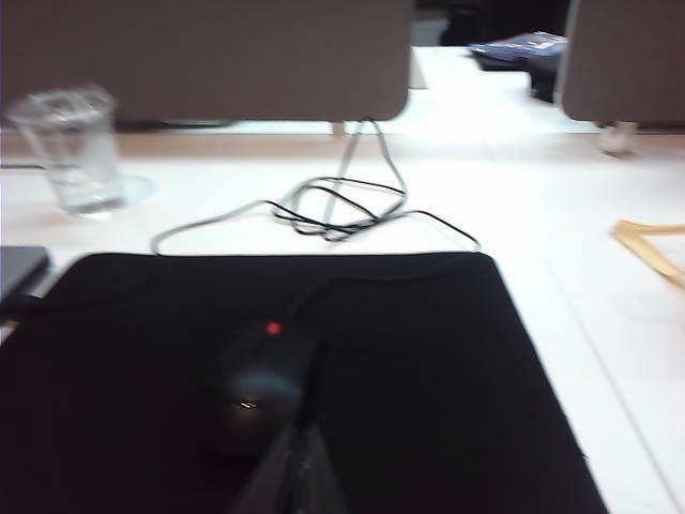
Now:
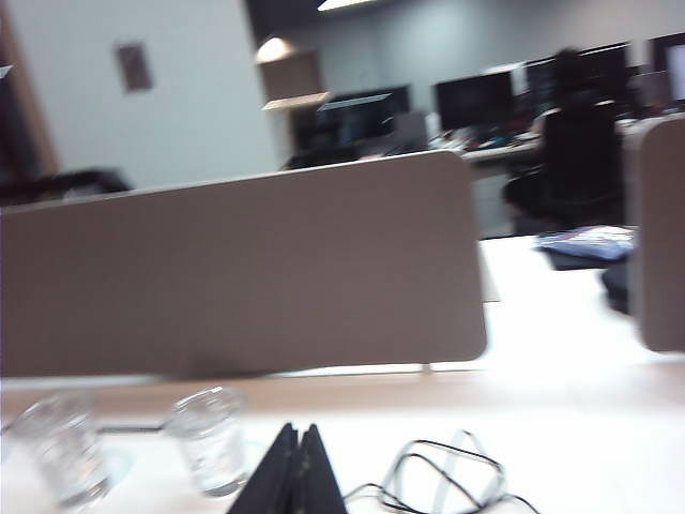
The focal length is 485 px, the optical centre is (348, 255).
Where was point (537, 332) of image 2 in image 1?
[458, 110]
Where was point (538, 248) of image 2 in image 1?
[469, 55]
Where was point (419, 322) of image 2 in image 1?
[335, 68]
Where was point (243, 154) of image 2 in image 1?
out of view
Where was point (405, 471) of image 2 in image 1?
[303, 197]
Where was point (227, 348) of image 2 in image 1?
[109, 88]
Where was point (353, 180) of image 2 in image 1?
out of view
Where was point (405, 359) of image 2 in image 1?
[317, 112]
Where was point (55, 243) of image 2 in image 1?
out of view
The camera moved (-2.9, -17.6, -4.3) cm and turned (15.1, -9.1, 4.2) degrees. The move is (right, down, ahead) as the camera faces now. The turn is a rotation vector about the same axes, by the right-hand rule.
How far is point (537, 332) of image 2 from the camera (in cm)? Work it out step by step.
In image 1: (458, 110)
Lens distortion: small
Without the rotation = (458, 110) rotated by (-15.1, 9.1, -4.2) degrees = (529, 228)
Disparity in y = 228 − 332 = -104 px
Pixels from centre = 228 − 255 = -27 px
Depth = (focal length × move down − pixels from centre × move ahead) ÷ disparity = (485 × (-17.6) − (-27) × (-4.3)) ÷ (-104) = (-8536 − 116.1) ÷ (-104) = -8652.1 ÷ (-104) = 83.2 cm
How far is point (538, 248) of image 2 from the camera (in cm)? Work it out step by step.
In image 1: (469, 55)
Lens distortion: small
Without the rotation = (469, 55) rotated by (-15.1, 9.1, -4.2) degrees = (533, 176)
Disparity in y = 176 − 248 = -72 px
Pixels from centre = 176 − 255 = -79 px
Depth = (focal length × move down − pixels from centre × move ahead) ÷ disparity = (485 × (-17.6) − (-79) × (-4.3)) ÷ (-72) = (-8536 − 339.7) ÷ (-72) = -8875.7 ÷ (-72) = 123.3 cm
